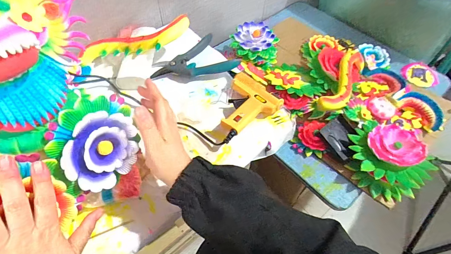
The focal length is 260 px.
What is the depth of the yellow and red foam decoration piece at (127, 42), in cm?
54.8
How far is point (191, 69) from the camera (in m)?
0.561
